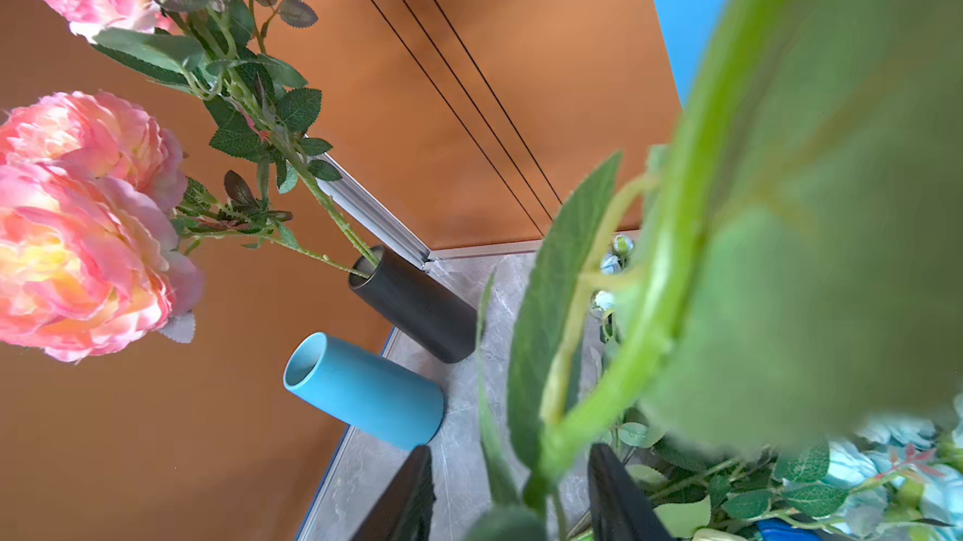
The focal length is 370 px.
In this photo, is the gripper on the right or the left side of the black vase at 421,307?
A. right B. left
Answer: A
Do the gripper's fingertips sit more than 260 mm away from the blue vase at 353,383, measured in a straight line?
A. Yes B. No
Answer: A
